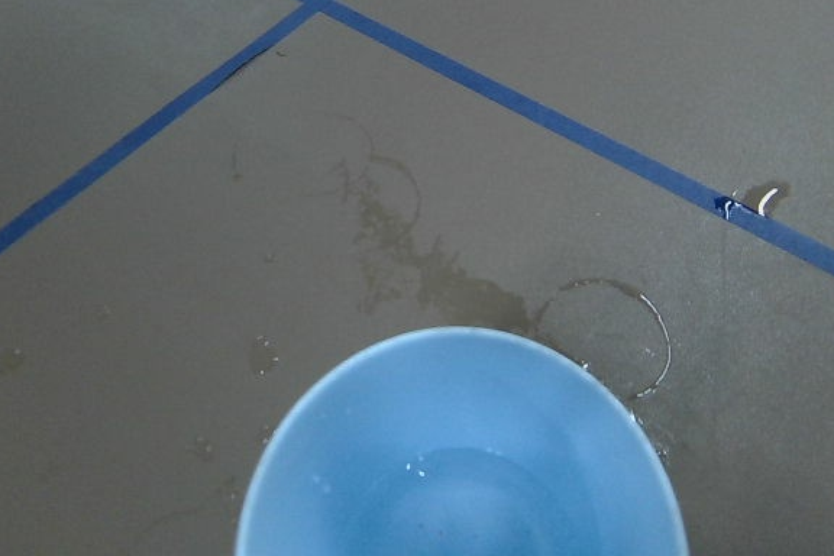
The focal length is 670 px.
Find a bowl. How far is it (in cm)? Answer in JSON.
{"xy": [462, 440], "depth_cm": 17.6}
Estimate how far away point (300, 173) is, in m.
0.271
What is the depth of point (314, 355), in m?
0.225
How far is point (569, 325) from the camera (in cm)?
22.7
